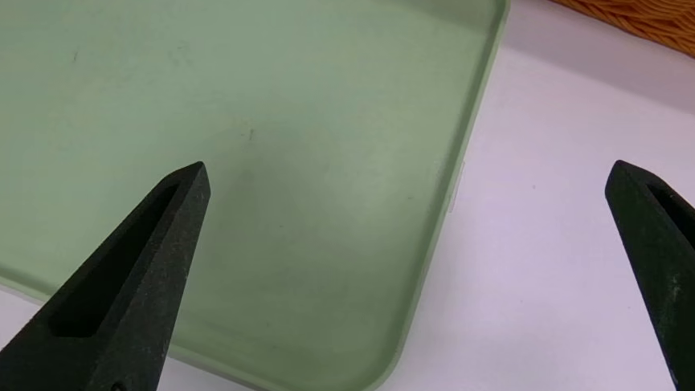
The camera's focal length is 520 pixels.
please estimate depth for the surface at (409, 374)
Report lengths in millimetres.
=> 238 millimetres
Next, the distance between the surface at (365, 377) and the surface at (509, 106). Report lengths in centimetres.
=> 16.8 centimetres
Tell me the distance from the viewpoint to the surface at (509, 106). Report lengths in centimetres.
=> 29.3 centimetres
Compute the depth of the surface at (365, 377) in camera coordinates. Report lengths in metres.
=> 0.237 metres
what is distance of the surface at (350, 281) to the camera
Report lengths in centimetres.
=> 25.3 centimetres
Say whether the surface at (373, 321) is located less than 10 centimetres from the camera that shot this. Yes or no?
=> no
